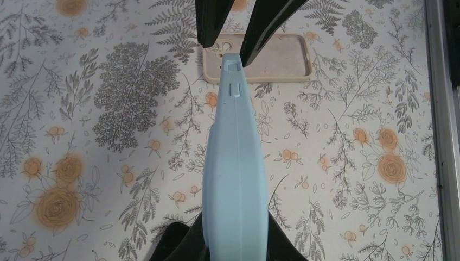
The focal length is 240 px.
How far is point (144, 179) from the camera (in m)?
0.270
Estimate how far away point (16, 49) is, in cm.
30.6
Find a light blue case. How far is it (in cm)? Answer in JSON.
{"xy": [235, 190], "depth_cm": 6.3}
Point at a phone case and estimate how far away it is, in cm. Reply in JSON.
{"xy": [281, 63], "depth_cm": 33.2}
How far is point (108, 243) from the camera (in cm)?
24.6
